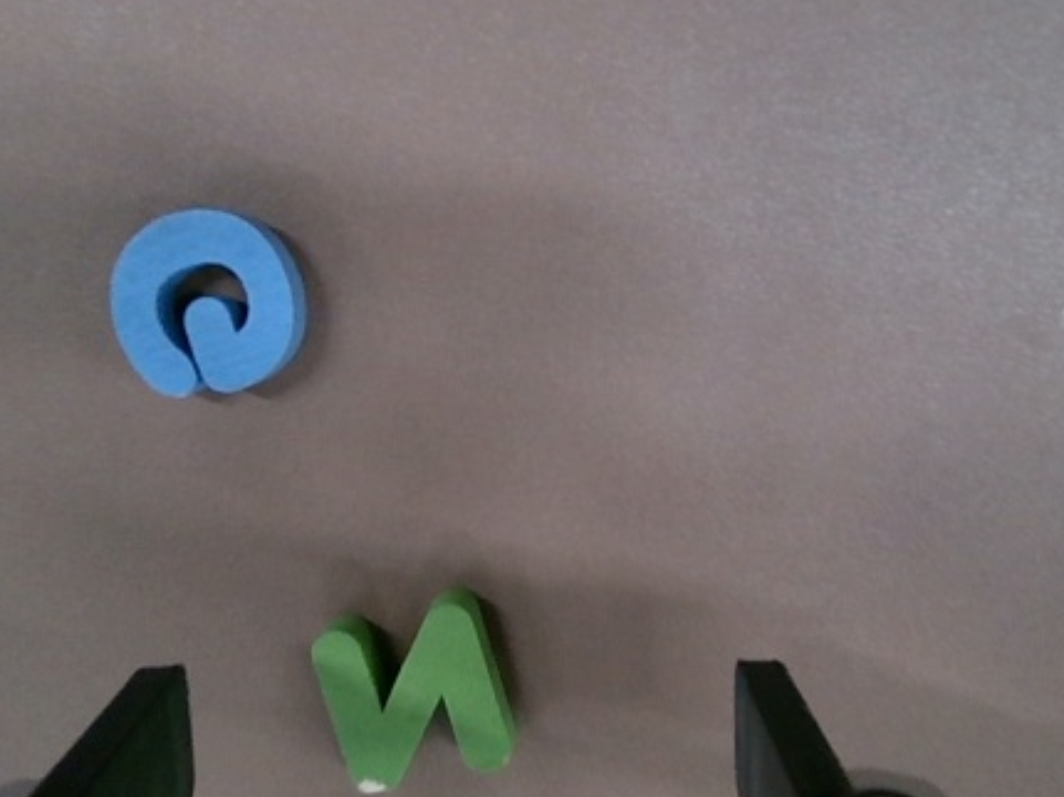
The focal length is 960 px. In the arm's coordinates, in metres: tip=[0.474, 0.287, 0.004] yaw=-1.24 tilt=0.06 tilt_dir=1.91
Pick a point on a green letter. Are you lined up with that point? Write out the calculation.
Green letter: pixel (451, 667)
Where the gripper would land: (464, 675)
Error right in the picture ≈ -0.003 m
Error up in the picture ≈ 0.002 m
Picture right, in the arm's axes = (cos(yaw), sin(yaw)) = (cos(-1.24), sin(-1.24)) = (0.325, -0.946)
Picture up, in the arm's axes = (-sin(yaw), cos(yaw)) = (0.946, 0.325)
Move = error right * picture right + error up * picture up = -0.003 * (0.325, -0.946) + 0.002 * (0.946, 0.325) = (0.001, 0.003) m
Target = tip + move = (0.474, 0.287) + (0.001, 0.003) = (0.475, 0.290) m
Length of the move = sqrt(0.001^2 + 0.003^2) = 0.003 m
Lined up (within 0.02 m)? 0.003 < 0.02, so yes
